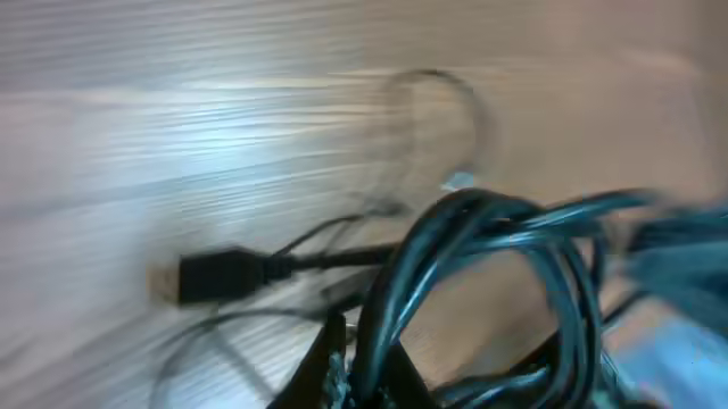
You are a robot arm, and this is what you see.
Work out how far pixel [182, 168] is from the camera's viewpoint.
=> 0.289 m
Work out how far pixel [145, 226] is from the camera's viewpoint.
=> 0.276 m
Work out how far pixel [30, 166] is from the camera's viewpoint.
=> 0.248 m
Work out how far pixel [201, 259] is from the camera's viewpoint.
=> 0.293 m
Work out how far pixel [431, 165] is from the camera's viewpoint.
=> 0.395 m
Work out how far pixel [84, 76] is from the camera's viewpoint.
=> 0.263 m
